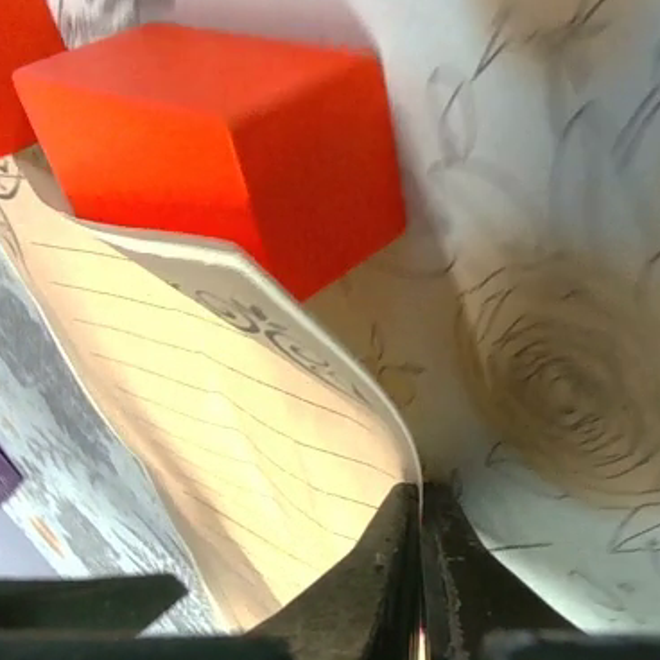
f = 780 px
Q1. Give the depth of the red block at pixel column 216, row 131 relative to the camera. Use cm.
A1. 8.5

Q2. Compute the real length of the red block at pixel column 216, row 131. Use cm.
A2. 5.3

